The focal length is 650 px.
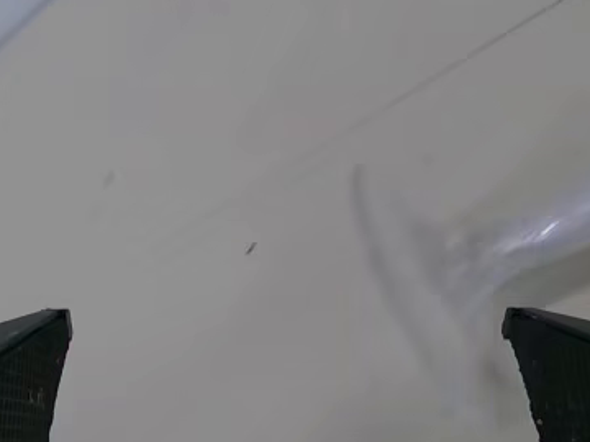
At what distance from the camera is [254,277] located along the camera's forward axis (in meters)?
0.244

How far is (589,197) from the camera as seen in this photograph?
18.3 cm

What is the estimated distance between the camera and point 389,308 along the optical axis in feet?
0.671

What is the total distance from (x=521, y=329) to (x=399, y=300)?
0.336ft

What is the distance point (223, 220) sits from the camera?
0.272m

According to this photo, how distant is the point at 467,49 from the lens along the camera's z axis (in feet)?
0.827

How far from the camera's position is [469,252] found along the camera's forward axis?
0.198 metres

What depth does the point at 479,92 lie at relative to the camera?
0.782 feet

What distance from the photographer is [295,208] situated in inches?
9.91

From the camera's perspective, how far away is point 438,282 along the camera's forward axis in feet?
0.652

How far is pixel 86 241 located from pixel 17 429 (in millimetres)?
259

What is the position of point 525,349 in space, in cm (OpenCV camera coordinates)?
(3.5, 2.0, 10.1)

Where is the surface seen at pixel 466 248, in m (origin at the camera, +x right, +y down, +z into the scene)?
(0.051, 0.008, 0.200)

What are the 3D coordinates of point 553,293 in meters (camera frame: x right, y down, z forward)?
(0.066, 0.019, 0.175)
